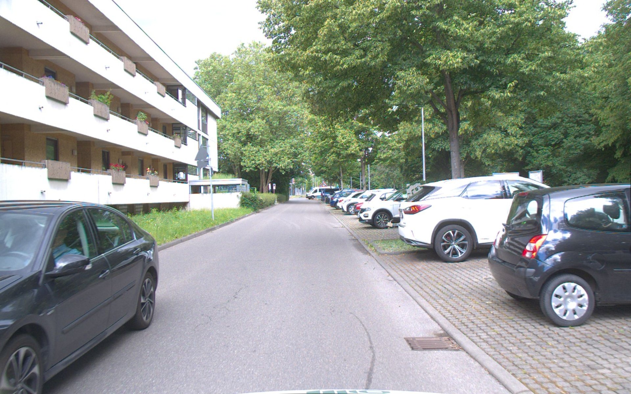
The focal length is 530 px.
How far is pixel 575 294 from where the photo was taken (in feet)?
18.8

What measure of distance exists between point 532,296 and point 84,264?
4.62 meters

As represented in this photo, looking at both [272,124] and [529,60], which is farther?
[272,124]

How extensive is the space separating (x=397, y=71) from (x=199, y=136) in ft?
120

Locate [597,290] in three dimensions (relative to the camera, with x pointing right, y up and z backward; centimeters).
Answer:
(299, -100, -573)

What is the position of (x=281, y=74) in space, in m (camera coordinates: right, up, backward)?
(-1.10, 3.20, -14.83)

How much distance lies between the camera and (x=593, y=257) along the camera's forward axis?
18.8ft

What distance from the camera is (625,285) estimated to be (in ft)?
18.7

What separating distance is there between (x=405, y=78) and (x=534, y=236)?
21.4ft

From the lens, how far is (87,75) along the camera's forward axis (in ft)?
79.2

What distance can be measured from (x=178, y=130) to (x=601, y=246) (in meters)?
40.9

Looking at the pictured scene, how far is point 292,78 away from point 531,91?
6.15 metres

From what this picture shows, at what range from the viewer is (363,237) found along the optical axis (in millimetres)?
18080

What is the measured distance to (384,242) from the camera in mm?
15226

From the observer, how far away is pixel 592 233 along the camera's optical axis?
578cm

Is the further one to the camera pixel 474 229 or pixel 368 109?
pixel 368 109

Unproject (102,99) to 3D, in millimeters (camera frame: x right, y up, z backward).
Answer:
(-11532, 4768, -28057)

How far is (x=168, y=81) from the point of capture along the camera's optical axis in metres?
37.9

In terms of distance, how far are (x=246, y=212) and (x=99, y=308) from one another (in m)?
31.0

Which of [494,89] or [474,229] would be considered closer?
[474,229]

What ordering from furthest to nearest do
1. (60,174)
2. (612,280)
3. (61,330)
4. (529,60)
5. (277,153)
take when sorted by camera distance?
(277,153)
(60,174)
(529,60)
(612,280)
(61,330)

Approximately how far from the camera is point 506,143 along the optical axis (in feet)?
126

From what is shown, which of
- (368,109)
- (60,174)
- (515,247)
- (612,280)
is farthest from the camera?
(60,174)
